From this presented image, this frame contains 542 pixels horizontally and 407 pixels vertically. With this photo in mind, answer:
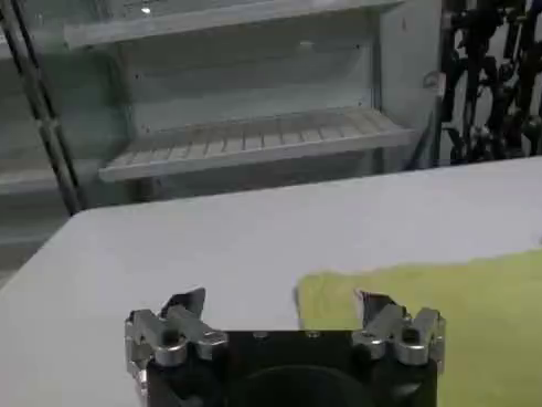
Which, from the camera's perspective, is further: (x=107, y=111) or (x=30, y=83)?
(x=107, y=111)

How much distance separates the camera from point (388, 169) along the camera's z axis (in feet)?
4.827

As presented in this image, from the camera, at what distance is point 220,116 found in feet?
4.421

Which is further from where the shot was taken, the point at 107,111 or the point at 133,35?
the point at 107,111

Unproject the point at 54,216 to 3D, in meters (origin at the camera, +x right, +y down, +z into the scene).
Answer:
(-0.860, 0.051, 1.407)

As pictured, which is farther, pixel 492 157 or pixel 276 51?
pixel 276 51

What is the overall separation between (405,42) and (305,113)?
1.312 ft

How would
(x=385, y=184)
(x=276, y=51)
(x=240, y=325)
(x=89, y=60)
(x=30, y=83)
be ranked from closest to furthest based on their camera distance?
(x=240, y=325) → (x=385, y=184) → (x=30, y=83) → (x=89, y=60) → (x=276, y=51)

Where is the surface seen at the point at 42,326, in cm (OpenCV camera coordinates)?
(-22.6, 12.2, 34.8)

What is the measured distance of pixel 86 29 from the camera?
0.918 m

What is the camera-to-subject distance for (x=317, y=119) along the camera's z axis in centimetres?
125.3

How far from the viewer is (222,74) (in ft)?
4.227

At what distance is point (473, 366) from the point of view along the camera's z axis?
263 millimetres

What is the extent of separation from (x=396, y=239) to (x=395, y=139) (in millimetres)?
661

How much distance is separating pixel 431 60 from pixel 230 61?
64.6 centimetres

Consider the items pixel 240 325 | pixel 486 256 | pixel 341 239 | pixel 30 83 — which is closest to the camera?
pixel 240 325

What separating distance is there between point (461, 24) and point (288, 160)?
0.683 metres

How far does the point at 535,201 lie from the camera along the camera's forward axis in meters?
0.477

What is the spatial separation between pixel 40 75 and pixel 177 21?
35.2cm

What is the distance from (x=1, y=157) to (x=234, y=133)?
83.8 cm

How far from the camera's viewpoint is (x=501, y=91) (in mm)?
1019

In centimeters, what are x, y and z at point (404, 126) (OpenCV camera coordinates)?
(39.5, -22.7, 109.5)

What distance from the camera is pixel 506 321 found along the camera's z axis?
29.9 cm
